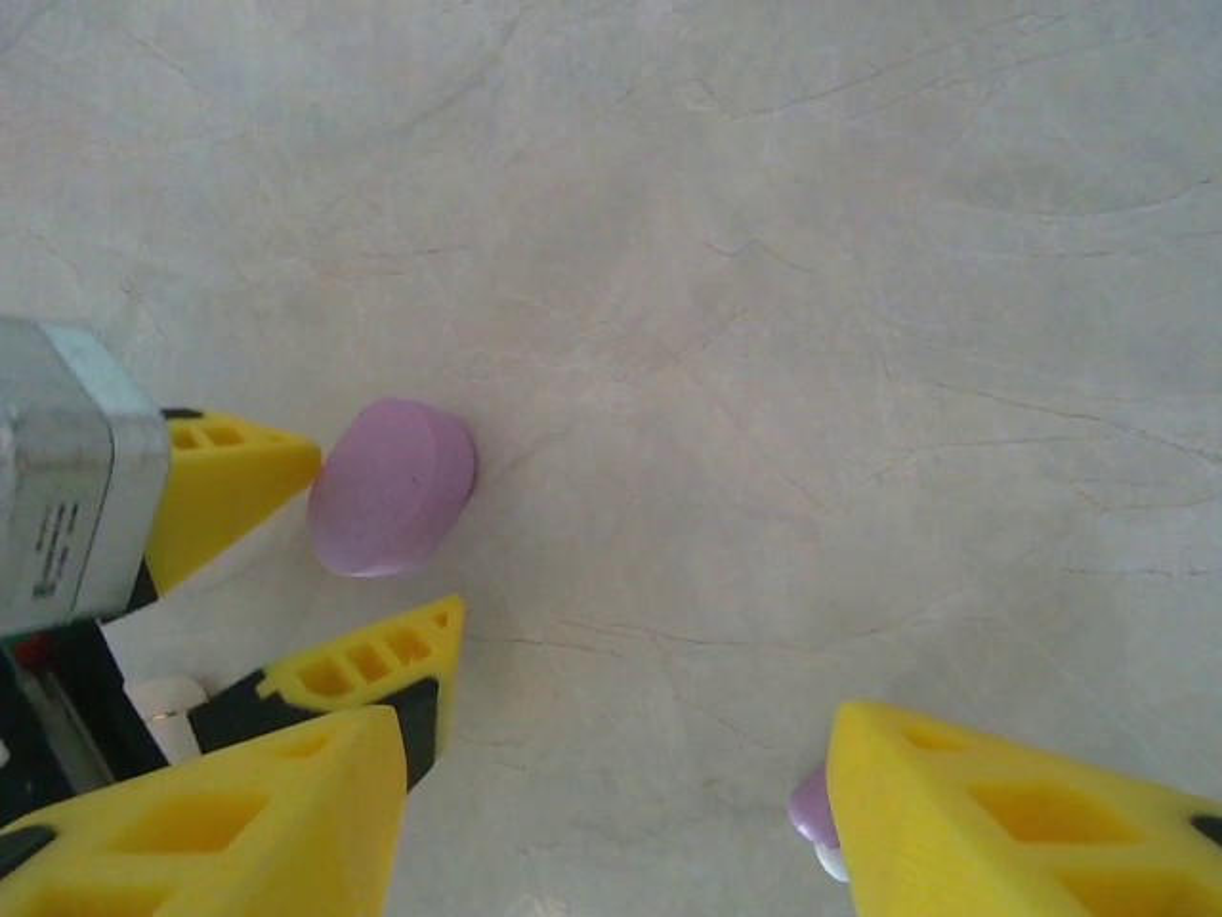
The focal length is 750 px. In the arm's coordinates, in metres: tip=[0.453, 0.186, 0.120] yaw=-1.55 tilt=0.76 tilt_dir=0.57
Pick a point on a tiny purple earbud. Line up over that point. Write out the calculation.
Tiny purple earbud: at (812, 807)
Spot straight below the gripper: (802, 664)
Offset right in the picture ≈ 0.003 m
Offset up in the picture ≈ -0.030 m
Picture right, in the arm's axes = (cos(yaw), sin(yaw)) = (cos(-1.55), sin(-1.55)) = (0.021, -1.000)
Picture up, in the arm's axes = (-sin(yaw), cos(yaw)) = (1.000, 0.021)
Move = offset right * picture right + offset up * picture up = 0.003 * (0.021, -1.000) + (-0.030) * (1.000, 0.021) = (-0.030, -0.004) m
Target = tip + move = (0.453, 0.186) + (-0.030, -0.004) = (0.423, 0.182) m
Distance to move = sqrt((-0.030)^2 + (-0.004)^2) = 0.030 m
Lined up already (within 0.02 m)? 0.030 >= 0.02, so no
